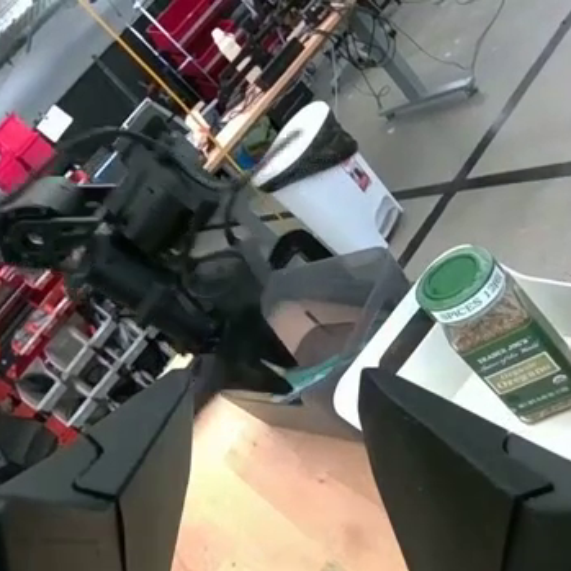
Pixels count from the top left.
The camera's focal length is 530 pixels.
The lateral move that lines the hand up with the green-lidded spice jar at (x=503, y=336) is 5.3 inches to the right.
